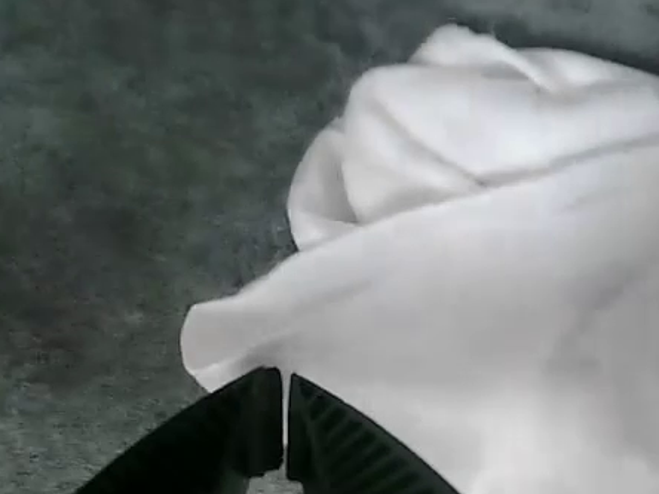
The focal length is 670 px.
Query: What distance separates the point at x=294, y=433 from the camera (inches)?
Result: 4.7 in
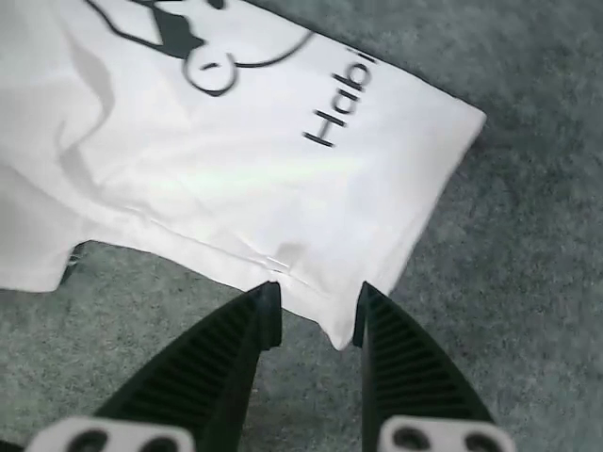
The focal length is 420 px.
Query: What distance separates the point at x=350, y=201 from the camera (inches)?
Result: 10.0 in
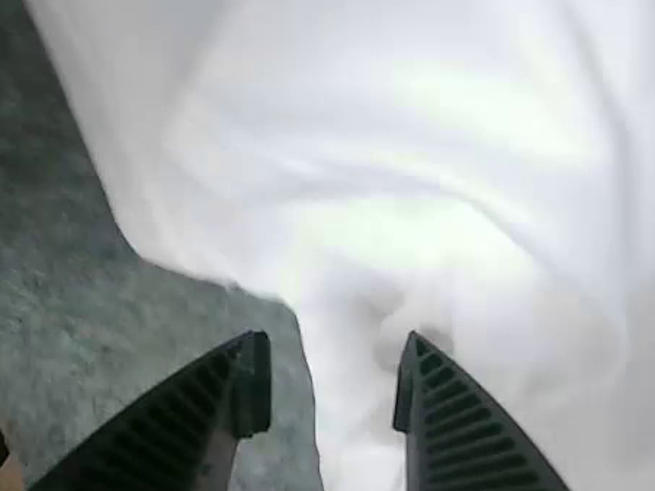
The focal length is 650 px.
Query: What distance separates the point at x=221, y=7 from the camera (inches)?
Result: 5.1 in
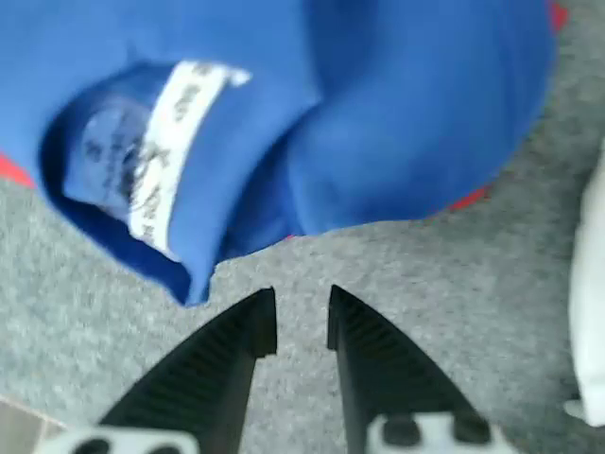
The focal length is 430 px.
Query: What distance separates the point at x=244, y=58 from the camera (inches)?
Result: 3.0 in
